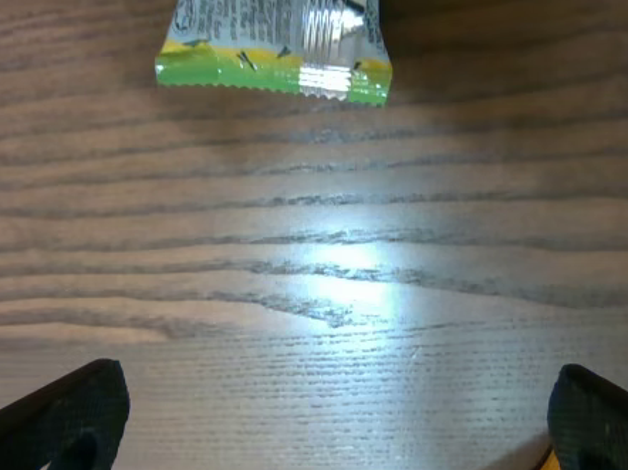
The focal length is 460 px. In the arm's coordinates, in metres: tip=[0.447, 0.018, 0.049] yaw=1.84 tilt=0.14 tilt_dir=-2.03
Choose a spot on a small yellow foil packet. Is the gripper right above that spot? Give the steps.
Small yellow foil packet: at (276, 30)
Spot straight below the gripper: (350, 265)
Error right in the picture ~ -0.016 m
Error up in the picture ~ 0.069 m
Picture right, in the arm's axes = (cos(yaw), sin(yaw)) = (cos(1.84), sin(1.84)) = (-0.266, 0.964)
Picture up, in the arm's axes = (-sin(yaw), cos(yaw)) = (-0.964, -0.266)
Move = error right * picture right + error up * picture up = -0.016 * (-0.266, 0.964) + 0.069 * (-0.964, -0.266) = (-0.062, -0.034) m
Goal = tip + move = (0.447, 0.018) + (-0.062, -0.034) = (0.385, -0.016) m
Length of the move = sqrt((-0.062)**2 + (-0.034)**2) = 0.071 m
Lined up (within 0.02 m)? 0.071 >= 0.02, so no
